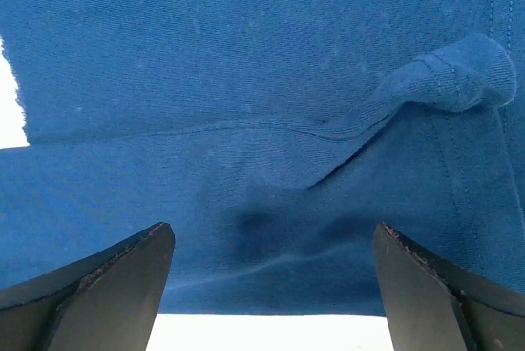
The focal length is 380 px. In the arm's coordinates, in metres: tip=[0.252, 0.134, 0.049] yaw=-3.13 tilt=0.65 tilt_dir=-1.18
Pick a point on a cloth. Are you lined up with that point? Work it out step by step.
Cloth: at (272, 106)
Going straight down, the gripper lands at: (293, 207)
Offset right in the picture ≈ -0.011 m
Offset up in the picture ≈ 0.046 m
Picture right, in the arm's axes = (cos(yaw), sin(yaw)) = (cos(-3.13), sin(-3.13)) = (-1.000, -0.012)
Picture up, in the arm's axes = (-sin(yaw), cos(yaw)) = (0.012, -1.000)
Move = offset right * picture right + offset up * picture up = -0.011 * (-1.000, -0.012) + 0.046 * (0.012, -1.000) = (0.012, -0.046) m
Goal = tip + move = (0.252, 0.134) + (0.012, -0.046) = (0.264, 0.088) m
Distance to move = sqrt(0.012^2 + (-0.046)^2) = 0.048 m
Lined up (within 0.02 m)? 0.048 >= 0.02, so no
